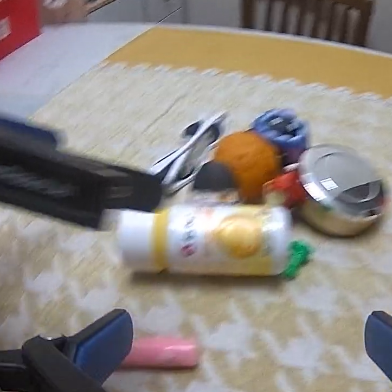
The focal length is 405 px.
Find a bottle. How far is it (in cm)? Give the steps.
Position in the image: (205, 241)
Edge pixels: (115, 237), (291, 239)
Apparent size = √((291 - 115)² + (239 - 237)²) = 176 px
Actual size ≈ 11.0 cm
Depth = focal length × actual size / apparent size = 405 × 11.0 / 176 = 25.3 cm
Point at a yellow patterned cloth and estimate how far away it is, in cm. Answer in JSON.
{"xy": [313, 365], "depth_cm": 22.5}
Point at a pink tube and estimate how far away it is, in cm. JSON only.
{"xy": [161, 352], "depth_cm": 21.3}
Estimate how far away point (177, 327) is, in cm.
24.0
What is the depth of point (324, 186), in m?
0.289
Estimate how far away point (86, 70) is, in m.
0.522
